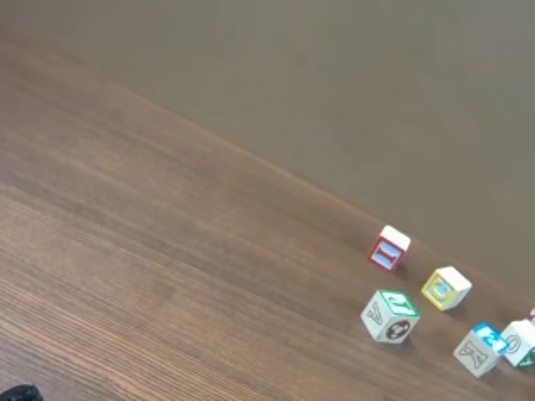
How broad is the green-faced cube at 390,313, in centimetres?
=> 4.0 centimetres
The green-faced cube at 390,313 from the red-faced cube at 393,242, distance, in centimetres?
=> 11.8 centimetres
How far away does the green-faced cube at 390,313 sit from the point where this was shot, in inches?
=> 16.8 inches
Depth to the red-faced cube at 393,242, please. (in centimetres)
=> 53.2 centimetres
